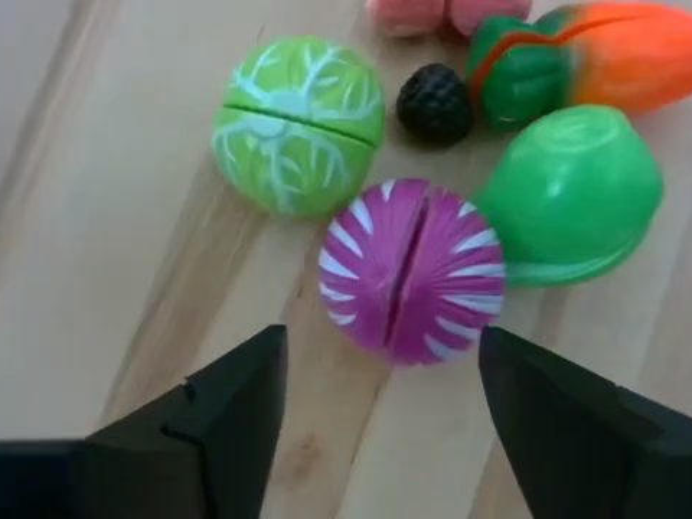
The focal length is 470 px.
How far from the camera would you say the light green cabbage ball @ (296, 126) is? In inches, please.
4.8
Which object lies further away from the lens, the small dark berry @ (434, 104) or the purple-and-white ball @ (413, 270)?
small dark berry
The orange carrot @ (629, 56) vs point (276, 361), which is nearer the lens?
point (276, 361)
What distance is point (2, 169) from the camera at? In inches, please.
5.9
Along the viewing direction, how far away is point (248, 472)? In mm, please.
76
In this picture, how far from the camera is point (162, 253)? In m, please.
0.155
